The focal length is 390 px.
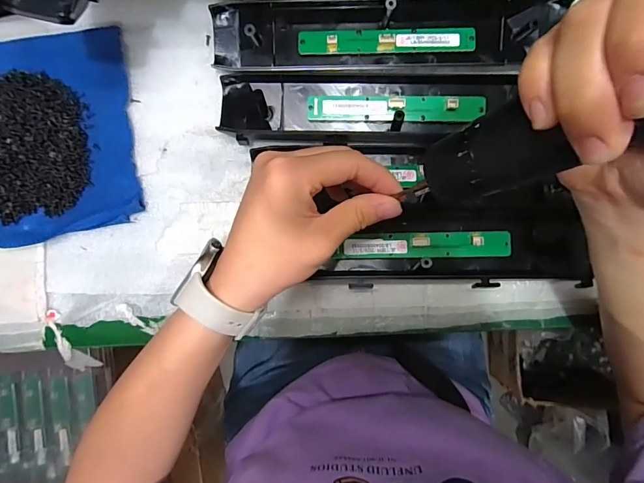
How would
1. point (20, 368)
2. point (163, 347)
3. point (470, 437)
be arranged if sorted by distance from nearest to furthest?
point (163, 347), point (470, 437), point (20, 368)

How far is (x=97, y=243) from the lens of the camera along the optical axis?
1.065 ft

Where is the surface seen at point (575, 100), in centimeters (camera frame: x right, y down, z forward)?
(7.7, -4.3, 11.9)

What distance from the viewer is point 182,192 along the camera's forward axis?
0.320 meters

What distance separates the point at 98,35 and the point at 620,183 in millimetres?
379

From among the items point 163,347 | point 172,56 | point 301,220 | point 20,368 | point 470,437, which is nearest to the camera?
point 301,220

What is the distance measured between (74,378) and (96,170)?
0.380 metres

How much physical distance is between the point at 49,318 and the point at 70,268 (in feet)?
0.152

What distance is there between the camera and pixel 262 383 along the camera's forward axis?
508 mm

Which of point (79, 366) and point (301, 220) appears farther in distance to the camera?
point (79, 366)

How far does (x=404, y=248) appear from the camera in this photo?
303 mm

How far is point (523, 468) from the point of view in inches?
10.38

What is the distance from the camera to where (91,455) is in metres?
0.281

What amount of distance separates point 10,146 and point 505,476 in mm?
441

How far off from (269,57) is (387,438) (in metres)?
0.316

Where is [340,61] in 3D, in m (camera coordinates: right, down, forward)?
(0.015, -0.147, 0.318)

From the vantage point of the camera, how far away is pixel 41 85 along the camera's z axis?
32.0 cm

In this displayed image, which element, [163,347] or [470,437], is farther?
[470,437]

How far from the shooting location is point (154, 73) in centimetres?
32.6

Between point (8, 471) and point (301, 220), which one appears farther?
point (8, 471)

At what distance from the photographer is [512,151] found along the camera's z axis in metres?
0.156

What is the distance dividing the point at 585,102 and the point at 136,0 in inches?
13.97

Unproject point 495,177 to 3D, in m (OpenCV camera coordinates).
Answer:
(0.073, -0.027, 0.164)
